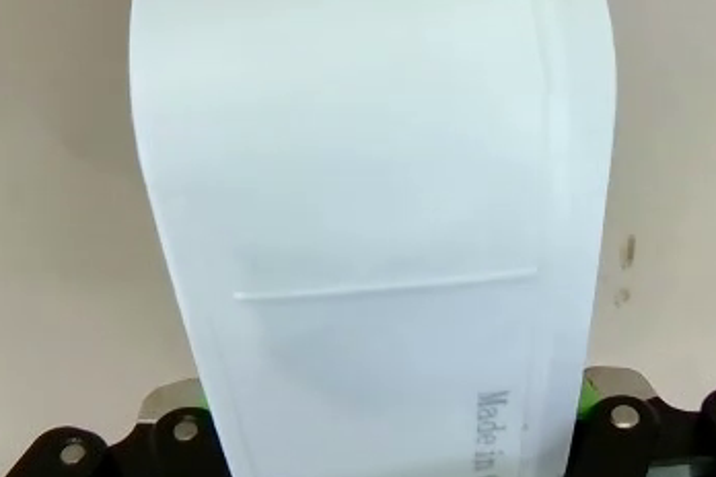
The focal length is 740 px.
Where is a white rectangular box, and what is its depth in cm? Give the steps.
Position in the image: (365, 179)
Opposite edges: (160, 236), (603, 214)
Apparent size = sqrt((603 - 160)^2 + (236 - 214)^2) = 444 px
Real size: about 4.7 cm
Distance from the camera = focal length * real size / apparent size = 740 * 4.7 / 444 = 7.8 cm
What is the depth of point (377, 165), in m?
0.07
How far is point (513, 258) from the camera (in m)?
0.08
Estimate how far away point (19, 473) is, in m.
0.09
